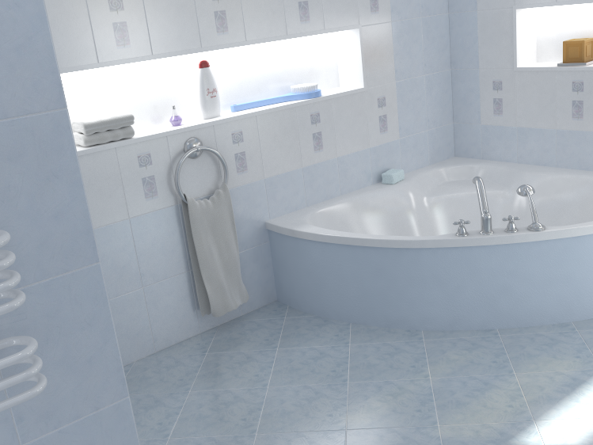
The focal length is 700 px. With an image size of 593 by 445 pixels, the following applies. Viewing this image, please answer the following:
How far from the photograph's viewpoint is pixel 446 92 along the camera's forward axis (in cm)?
437

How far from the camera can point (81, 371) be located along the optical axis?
1.53 metres

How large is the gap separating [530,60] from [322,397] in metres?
2.43

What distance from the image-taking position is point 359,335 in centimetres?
325

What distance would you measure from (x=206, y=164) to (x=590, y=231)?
175 cm

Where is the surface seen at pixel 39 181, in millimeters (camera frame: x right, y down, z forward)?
(-515, -81, 1412)

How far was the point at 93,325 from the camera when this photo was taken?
1.53 metres

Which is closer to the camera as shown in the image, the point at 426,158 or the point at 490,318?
the point at 490,318

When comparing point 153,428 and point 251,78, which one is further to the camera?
point 251,78

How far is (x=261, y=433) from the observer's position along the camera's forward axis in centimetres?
258

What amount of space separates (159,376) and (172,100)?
1.30m

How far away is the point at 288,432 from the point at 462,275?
1075 millimetres

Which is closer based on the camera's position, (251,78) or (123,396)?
(123,396)

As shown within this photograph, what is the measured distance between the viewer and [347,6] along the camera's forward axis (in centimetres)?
375

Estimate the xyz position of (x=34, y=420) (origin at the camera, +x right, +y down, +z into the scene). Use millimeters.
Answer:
(-554, 418, 1482)

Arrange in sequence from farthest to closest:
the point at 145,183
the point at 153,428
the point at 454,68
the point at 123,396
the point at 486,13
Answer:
the point at 454,68 → the point at 486,13 → the point at 145,183 → the point at 153,428 → the point at 123,396

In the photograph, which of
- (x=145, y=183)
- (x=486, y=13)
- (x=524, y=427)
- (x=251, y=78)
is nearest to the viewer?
(x=524, y=427)

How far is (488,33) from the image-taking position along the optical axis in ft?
13.4

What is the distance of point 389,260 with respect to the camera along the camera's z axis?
125 inches

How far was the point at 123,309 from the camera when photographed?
318 cm

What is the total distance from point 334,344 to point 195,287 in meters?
0.72

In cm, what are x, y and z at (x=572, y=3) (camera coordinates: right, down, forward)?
(143, -113, 365)

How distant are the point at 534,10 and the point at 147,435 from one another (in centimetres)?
311
